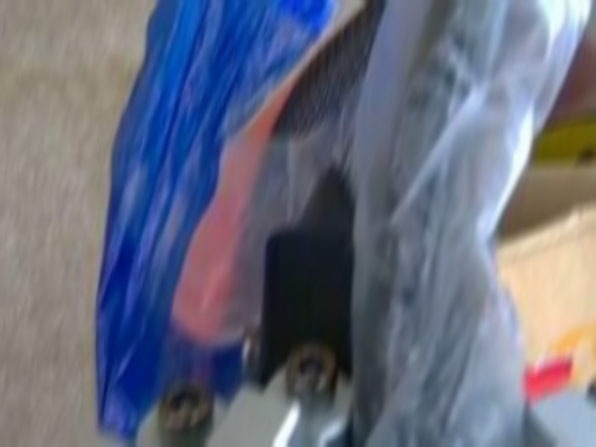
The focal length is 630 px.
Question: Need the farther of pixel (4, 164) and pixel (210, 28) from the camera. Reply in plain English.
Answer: As for pixel (4, 164) and pixel (210, 28), the farther away is pixel (4, 164).

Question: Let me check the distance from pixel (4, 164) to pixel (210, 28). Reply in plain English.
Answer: The segment joining pixel (4, 164) and pixel (210, 28) has a length of 33 cm.

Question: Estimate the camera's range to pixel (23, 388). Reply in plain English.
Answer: The camera sees pixel (23, 388) at a depth of 42 cm.

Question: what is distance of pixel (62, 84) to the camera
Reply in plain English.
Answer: In camera coordinates, pixel (62, 84) has a depth of 50 cm.

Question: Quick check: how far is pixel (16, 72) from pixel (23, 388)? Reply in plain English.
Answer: As the crow flies, pixel (16, 72) to pixel (23, 388) is 19 cm.

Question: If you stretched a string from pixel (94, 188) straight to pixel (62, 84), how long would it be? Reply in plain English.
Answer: Measured in 3D, the distance from pixel (94, 188) to pixel (62, 84) is 7 cm.

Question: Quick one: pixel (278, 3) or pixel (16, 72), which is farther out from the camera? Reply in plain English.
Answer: Comparing how far pixel (16, 72) and pixel (278, 3) are from the camera, the farther is pixel (16, 72).

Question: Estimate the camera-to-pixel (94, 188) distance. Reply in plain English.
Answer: In this image, the depth of pixel (94, 188) is roughly 48 cm.

